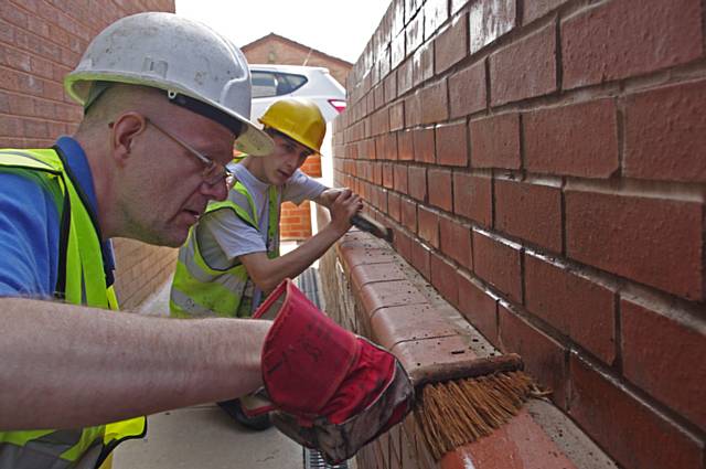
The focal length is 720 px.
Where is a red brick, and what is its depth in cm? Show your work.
Pixel: (639, 240)
Edges: (566, 213), (702, 260)
Size in pixels = sqrt((702 - 566)**2 + (260 - 213)**2) = 144 px
Real size ~ 14.8 cm
Distance from the camera = focal length * real size / size in pixels = 720 * 14.8 / 144 = 74.0 cm
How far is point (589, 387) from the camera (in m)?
0.831
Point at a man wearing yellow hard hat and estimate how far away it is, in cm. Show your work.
Pixel: (253, 227)
Edges: (223, 406), (316, 105)
Size in pixels = sqrt((316 - 223)**2 + (406 - 105)**2) = 315 px
Real size ~ 89.1 cm
Distance from the camera = focal length * real size / size in pixels = 720 * 89.1 / 315 = 203.7 cm
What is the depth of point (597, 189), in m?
0.797
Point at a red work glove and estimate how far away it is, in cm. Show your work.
Pixel: (327, 379)
Edges: (265, 301), (375, 436)
Size in pixels = sqrt((375 - 265)**2 + (436 - 301)**2) = 174 px
Real size ~ 21.2 cm
Distance from the camera = focal length * real size / size in pixels = 720 * 21.2 / 174 = 87.7 cm
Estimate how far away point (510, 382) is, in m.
0.922
